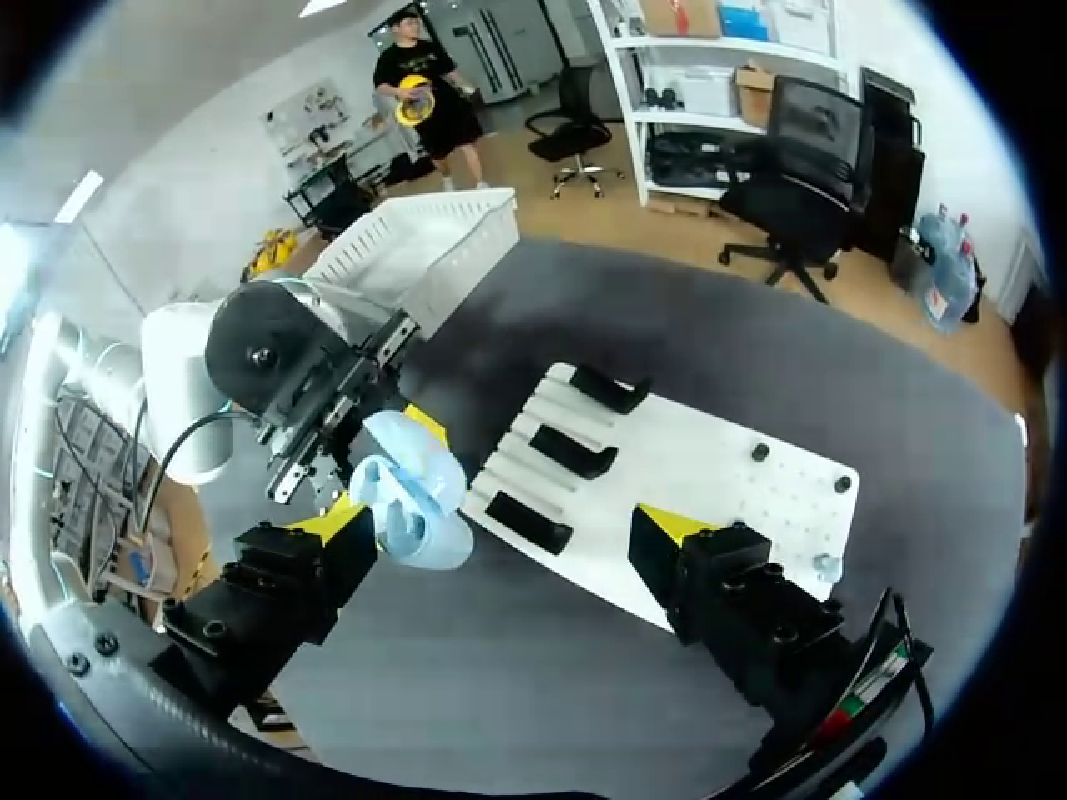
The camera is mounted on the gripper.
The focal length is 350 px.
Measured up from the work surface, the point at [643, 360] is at 0.000 m.
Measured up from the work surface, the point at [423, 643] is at 0.000 m.
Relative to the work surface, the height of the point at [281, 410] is 0.166 m.
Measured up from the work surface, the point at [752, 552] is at 0.170 m.
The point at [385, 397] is 0.145 m above the work surface.
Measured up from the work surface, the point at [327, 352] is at 0.167 m.
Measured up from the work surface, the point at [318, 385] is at 0.162 m.
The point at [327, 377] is 0.162 m above the work surface.
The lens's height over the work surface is 0.258 m.
